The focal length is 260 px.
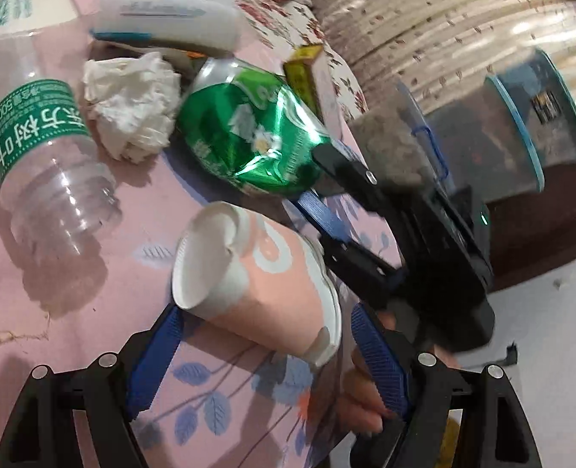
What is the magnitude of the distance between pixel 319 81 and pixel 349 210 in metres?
0.191

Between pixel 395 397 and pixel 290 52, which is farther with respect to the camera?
pixel 290 52

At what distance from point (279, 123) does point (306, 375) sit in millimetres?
183

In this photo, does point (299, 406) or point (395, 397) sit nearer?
point (395, 397)

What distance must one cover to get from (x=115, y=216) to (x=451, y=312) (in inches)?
8.26

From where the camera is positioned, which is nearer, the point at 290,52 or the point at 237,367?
the point at 237,367

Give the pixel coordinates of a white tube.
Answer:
(169, 18)

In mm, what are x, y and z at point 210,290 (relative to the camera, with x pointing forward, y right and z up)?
(101, -31, -23)

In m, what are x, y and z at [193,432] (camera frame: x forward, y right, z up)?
(0.099, -0.046, -0.102)

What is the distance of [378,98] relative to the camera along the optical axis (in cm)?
126.7

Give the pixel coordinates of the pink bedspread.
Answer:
(40, 262)

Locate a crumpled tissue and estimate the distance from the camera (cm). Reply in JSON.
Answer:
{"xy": [131, 104], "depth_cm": 9.8}

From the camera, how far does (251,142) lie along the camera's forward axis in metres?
0.153

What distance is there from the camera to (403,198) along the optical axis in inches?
5.69

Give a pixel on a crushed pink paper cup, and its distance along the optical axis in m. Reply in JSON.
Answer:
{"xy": [258, 278], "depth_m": 0.111}

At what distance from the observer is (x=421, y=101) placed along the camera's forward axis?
1.132 m

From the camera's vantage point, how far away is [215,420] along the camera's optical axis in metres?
0.112

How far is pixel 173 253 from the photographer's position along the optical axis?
130 mm

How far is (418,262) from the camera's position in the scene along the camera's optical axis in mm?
156

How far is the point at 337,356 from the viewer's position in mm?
219

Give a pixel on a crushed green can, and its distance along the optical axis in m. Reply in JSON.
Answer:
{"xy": [250, 134], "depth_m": 0.153}

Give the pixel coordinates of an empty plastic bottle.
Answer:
(28,142)

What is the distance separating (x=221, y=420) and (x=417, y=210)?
16.0 cm
